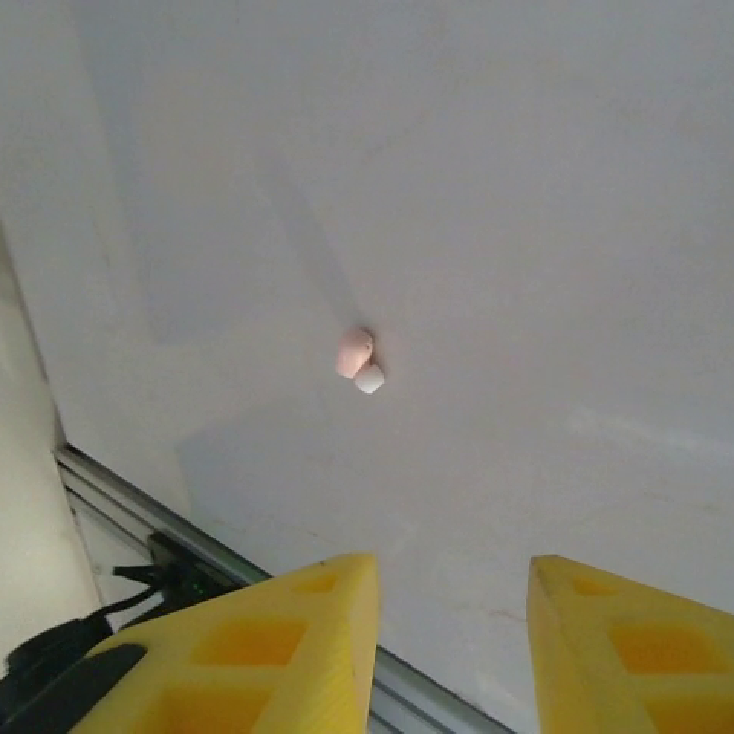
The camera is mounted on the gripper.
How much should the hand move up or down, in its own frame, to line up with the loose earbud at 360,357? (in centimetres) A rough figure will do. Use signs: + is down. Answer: 3
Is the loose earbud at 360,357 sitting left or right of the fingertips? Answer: left
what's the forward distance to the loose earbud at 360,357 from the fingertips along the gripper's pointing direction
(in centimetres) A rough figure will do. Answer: 15
